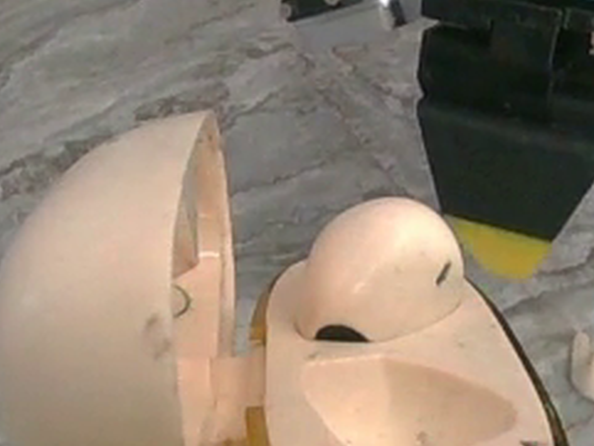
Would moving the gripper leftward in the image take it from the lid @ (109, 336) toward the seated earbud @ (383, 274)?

no

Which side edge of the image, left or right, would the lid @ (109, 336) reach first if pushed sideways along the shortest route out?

left

